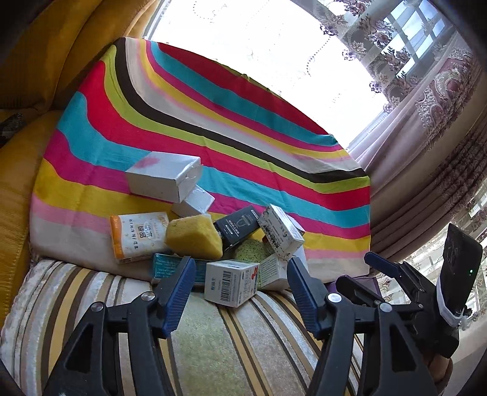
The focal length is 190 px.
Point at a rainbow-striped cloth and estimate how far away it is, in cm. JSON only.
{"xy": [243, 146], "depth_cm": 49.1}
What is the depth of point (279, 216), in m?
0.250
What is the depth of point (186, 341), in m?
0.118
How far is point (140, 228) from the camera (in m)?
0.188
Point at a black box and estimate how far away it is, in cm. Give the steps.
Pixel: (239, 227)
Endpoints: (232, 213), (244, 239)
Span in the image = sqrt((244 - 232)^2 + (239 - 213)^2) = 29 px
Real span: about 4.0 cm
Distance = focal length * real span / span in the image = 190 * 4.0 / 29 = 26.2 cm
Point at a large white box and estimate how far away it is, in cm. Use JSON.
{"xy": [164, 176], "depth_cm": 20.4}
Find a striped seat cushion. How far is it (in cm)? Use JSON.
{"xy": [212, 341], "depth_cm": 12.8}
